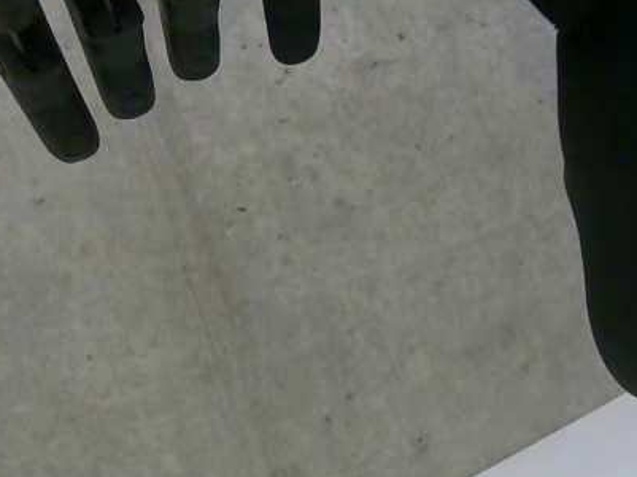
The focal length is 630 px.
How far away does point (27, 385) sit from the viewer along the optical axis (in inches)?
24.40

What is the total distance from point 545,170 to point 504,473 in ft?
1.45

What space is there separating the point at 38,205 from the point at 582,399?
783 millimetres

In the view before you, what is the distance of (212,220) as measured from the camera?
0.72 meters

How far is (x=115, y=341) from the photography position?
26.02 inches

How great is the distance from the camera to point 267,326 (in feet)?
2.40

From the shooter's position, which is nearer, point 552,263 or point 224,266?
point 224,266

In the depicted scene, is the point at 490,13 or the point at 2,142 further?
the point at 490,13

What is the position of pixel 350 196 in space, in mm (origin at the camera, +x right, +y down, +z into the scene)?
(40, -52, 802)

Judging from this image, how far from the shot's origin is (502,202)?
2.951 feet

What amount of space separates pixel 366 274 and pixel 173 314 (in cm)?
24.8

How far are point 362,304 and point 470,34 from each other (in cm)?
42.6

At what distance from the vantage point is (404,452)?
0.78 meters

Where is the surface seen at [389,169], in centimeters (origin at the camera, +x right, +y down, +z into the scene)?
(9.4, -8.9, 83.2)

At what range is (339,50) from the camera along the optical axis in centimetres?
82.6

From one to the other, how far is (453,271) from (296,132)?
0.922 feet

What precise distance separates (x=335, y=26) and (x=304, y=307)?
36.6 cm

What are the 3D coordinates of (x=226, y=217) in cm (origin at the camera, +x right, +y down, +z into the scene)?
(-10.7, -2.4, 73.3)

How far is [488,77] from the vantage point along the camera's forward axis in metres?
0.92

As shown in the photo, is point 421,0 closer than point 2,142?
No

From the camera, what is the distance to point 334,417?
29.48 inches
